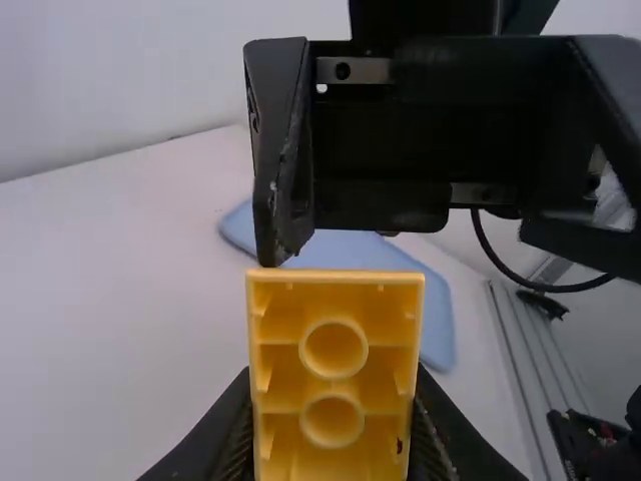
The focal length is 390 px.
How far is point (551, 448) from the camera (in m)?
0.481
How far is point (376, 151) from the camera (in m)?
0.147
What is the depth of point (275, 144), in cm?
8.6
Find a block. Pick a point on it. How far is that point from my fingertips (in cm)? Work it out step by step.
Where the fingertips would meet: pixel (331, 386), depth ≈ 9.5 cm
Block: pixel (336, 376), depth ≈ 7.4 cm
Forward = object depth - fingertip depth = 7.4 - 9.5 = -2.1 cm
Right of the fingertips ≈ 0.1 cm
Down from the fingertips ≈ -1.0 cm
Total distance = √(forward² + right² + down²) = √((-2.1)² + 0.1² + (-1.0)²) = 2.3 cm
